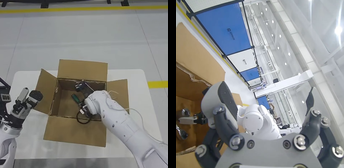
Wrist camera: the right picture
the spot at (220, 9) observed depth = 177 centimetres
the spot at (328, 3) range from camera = 350 centimetres
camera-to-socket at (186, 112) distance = 36 centimetres
